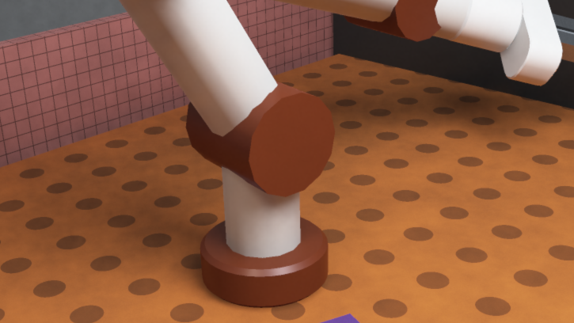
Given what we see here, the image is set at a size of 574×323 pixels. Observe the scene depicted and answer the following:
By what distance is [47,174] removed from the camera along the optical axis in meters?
0.91

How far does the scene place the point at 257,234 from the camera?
0.66 metres

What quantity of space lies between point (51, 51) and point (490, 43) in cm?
48.9

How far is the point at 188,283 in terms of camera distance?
0.70 m

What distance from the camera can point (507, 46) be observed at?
2.920ft

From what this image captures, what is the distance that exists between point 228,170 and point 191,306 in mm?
114

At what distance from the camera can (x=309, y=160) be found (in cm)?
63.8

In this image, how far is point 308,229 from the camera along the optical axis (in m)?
0.71

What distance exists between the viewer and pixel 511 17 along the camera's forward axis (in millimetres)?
873

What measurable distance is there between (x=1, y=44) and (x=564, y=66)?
0.67m

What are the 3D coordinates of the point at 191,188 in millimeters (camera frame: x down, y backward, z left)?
(28, -869, 98)

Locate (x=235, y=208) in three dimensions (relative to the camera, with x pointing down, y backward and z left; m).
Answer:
(0.037, -0.658, 0.040)

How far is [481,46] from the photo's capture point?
2.938ft

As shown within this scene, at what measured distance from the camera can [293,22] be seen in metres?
1.24

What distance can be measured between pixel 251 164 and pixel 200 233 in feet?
0.64

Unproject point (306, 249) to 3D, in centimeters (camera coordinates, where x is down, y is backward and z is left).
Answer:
(7.1, -67.7, -1.5)
